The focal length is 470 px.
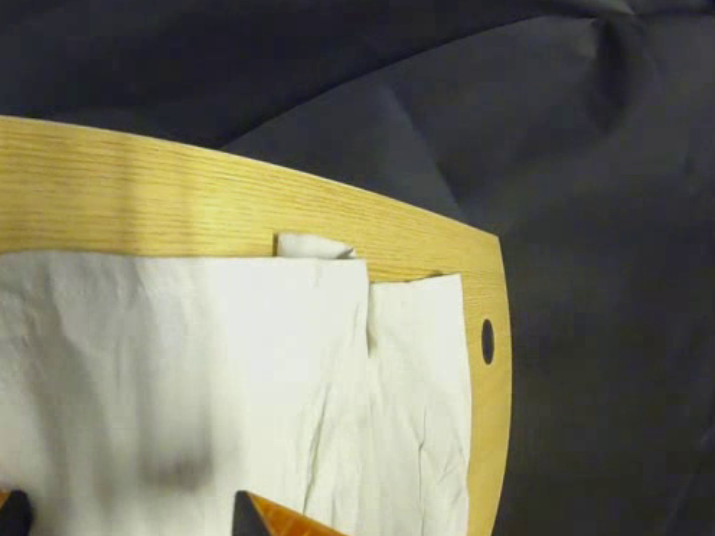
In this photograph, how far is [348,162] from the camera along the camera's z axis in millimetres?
666

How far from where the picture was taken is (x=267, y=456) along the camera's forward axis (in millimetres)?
203

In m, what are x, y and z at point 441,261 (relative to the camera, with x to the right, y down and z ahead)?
(0.085, -0.008, 0.452)

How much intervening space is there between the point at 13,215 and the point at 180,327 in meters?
0.084

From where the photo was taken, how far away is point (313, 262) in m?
0.250

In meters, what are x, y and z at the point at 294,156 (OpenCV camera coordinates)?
(-0.083, -0.186, 0.667)

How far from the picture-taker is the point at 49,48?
1.460 feet

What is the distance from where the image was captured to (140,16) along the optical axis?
430 mm

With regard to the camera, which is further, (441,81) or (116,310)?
(441,81)

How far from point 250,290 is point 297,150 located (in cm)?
49.5

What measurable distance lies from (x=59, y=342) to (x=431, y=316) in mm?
309

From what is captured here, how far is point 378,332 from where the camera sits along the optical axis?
0.309 meters

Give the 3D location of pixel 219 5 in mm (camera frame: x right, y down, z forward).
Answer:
(-112, -341, 435)

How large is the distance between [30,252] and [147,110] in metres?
0.597

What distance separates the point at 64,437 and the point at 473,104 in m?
0.610

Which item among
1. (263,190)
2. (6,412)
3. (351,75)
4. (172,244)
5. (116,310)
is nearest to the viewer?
(6,412)

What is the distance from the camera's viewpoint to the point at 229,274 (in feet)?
0.666

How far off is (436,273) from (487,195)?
301 millimetres

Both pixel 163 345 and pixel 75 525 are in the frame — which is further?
pixel 163 345

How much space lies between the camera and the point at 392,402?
319 mm

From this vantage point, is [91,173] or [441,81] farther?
[441,81]

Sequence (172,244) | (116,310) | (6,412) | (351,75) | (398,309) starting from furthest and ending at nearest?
(351,75) → (398,309) → (172,244) → (116,310) → (6,412)

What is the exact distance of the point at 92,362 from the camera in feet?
0.456
